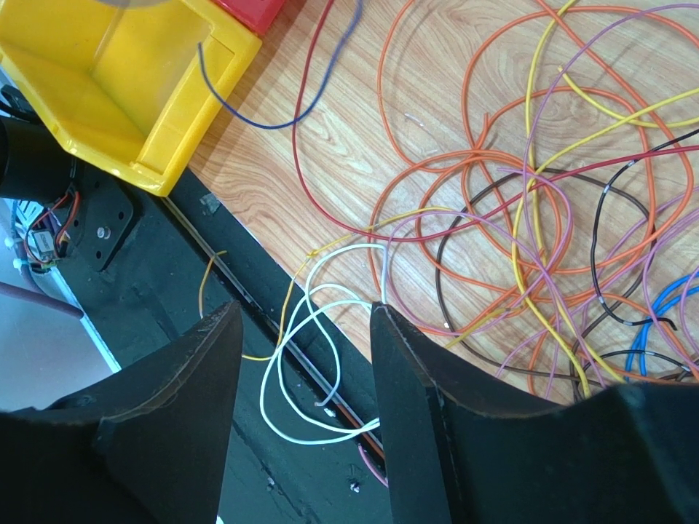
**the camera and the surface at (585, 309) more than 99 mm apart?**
Yep.

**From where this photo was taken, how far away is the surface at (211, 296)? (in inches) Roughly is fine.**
13 in.

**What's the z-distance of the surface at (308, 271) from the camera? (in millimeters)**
287 mm.

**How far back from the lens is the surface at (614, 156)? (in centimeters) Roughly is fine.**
22 cm.

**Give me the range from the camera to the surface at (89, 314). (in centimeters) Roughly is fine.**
37 cm.

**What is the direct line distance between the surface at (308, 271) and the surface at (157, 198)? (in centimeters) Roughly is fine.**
15 cm.

